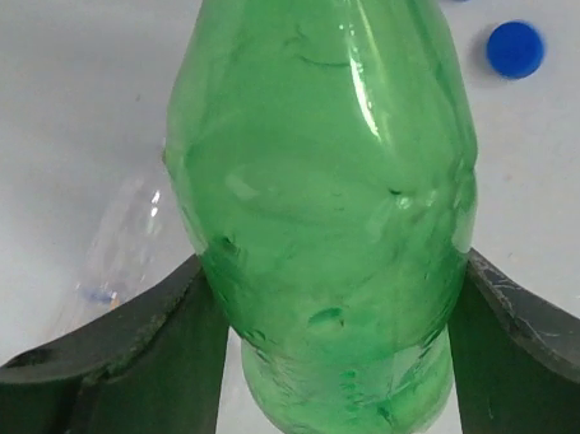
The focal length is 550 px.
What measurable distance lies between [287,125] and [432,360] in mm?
71

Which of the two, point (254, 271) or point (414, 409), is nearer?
point (254, 271)

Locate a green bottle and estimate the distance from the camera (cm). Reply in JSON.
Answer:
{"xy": [319, 172], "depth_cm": 8.1}

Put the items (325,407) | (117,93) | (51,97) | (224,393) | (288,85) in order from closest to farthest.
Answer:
(288,85)
(325,407)
(224,393)
(117,93)
(51,97)

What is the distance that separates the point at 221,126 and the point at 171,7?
0.38 metres

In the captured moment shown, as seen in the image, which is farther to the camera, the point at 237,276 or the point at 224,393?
the point at 224,393

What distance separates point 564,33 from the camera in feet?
0.89

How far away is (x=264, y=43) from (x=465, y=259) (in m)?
0.07

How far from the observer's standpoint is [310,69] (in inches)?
2.95

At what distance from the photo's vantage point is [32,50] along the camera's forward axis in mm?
526

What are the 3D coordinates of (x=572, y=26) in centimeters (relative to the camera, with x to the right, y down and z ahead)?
(15.0, -10.1, 26.9)

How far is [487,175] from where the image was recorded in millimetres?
296

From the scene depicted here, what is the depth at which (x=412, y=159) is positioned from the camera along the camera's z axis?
84 millimetres

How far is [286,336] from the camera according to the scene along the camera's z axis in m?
0.10

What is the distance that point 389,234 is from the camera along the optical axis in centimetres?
8.7

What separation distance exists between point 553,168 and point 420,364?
0.20 meters

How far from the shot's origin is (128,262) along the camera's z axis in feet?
1.26

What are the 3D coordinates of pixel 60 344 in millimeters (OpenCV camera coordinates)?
(-33, 18, 85)
